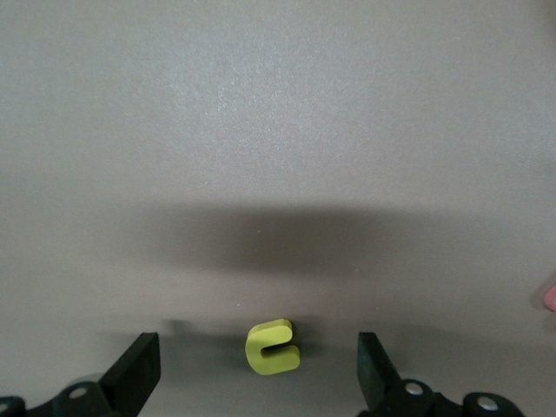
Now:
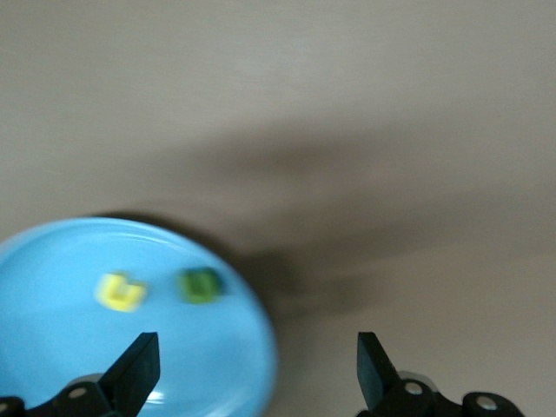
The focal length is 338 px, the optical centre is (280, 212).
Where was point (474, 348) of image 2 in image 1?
[64, 374]
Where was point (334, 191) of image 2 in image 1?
out of view
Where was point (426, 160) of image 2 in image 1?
[32, 64]
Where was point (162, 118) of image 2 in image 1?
out of view
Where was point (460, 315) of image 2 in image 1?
[50, 314]
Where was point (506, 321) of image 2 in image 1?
[113, 345]
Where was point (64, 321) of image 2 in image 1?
out of view
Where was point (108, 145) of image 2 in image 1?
out of view
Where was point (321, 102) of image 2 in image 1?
out of view
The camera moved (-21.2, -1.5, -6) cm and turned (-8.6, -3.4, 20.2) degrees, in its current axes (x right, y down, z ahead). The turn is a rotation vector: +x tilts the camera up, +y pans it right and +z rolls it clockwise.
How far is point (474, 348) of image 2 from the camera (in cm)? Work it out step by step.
In image 1: (64, 374)
Lens distortion: small
Without the rotation = (64, 374) rotated by (8.6, 3.4, -20.2) degrees = (158, 366)
Parallax in x = 158 - 474 = -316 px
Pixels from centre = 158 - 280 = -122 px
Depth = (focal length · move right - pixels from centre · move ahead) / parallax = (338 · (-21.2) - (-122) · (-6)) / (-316) = (-7165.6 - 732) / (-316) = -7897.6 / (-316) = 25.0 cm
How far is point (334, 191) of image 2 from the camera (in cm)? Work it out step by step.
In image 1: out of view, so can't triangulate
Depth by eye ≈ 21.4 cm
